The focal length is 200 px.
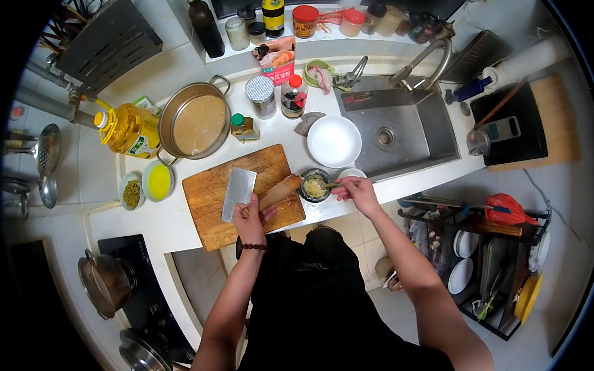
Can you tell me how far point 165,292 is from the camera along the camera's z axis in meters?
0.66

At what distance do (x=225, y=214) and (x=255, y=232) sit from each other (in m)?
0.27

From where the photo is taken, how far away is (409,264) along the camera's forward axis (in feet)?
1.19

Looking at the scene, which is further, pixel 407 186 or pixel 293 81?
pixel 407 186

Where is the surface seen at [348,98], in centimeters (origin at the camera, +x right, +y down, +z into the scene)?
(22.0, -37.8, 78.5)

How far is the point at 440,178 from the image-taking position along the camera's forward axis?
0.73 meters

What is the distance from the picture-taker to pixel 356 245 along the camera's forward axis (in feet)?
4.83

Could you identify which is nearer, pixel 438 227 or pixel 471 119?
pixel 471 119

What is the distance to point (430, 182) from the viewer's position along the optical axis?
72.4 cm

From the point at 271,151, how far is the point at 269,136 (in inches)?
2.74

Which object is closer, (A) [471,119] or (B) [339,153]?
(B) [339,153]

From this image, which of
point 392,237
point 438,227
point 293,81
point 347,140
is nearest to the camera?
point 392,237

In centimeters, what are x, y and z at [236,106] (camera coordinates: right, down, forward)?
(-22.8, -29.5, 68.5)

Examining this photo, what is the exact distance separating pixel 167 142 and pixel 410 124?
118.1 cm

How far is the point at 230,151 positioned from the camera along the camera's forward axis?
0.67 meters

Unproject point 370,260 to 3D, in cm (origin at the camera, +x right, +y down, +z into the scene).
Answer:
(59.5, 61.6, 147.9)

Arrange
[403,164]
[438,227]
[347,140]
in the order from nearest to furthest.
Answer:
[347,140] → [403,164] → [438,227]

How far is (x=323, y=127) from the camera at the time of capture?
0.61 m

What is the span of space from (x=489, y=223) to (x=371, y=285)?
1.09 meters

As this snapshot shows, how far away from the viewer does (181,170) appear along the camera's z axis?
662mm

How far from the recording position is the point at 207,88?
0.61 m

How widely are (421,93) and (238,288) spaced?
118.5cm

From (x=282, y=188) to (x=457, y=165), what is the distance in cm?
83.8
